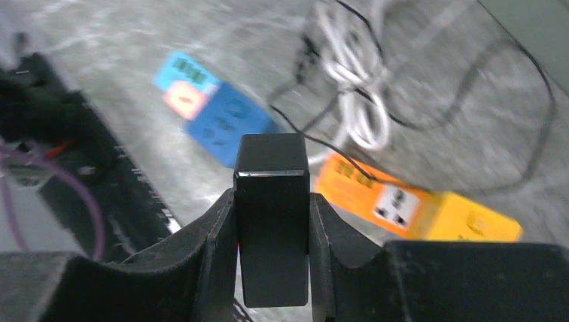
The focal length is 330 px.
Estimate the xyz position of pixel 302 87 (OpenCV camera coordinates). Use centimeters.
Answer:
(2.1, -8.4, 37.2)

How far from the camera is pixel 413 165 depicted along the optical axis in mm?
342

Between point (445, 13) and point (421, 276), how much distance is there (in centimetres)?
39.0

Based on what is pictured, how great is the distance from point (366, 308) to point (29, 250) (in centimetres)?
51.4

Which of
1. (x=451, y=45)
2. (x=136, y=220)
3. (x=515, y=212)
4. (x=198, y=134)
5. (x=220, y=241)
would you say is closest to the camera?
(x=220, y=241)

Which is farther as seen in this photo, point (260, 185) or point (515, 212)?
point (515, 212)

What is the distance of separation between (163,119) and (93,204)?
13.2 cm

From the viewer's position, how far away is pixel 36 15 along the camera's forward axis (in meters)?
0.46

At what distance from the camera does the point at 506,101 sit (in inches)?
12.91

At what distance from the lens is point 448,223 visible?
0.812 ft

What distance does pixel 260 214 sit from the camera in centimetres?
13.0

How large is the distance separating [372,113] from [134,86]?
29.8 centimetres

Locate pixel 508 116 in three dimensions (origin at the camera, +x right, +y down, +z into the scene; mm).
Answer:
(229, -46, 326)

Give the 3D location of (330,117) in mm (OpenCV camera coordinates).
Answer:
(51, -48, 363)

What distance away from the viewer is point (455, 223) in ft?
0.81

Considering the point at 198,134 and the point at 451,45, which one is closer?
the point at 198,134

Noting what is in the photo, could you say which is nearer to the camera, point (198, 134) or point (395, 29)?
point (198, 134)

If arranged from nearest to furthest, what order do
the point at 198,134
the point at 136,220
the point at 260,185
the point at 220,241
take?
1. the point at 220,241
2. the point at 260,185
3. the point at 198,134
4. the point at 136,220

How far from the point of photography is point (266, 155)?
138 millimetres

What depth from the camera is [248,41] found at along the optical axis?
15.35 inches

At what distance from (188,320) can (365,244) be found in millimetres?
46

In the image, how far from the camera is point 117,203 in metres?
0.41

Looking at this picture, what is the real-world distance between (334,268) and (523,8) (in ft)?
1.11
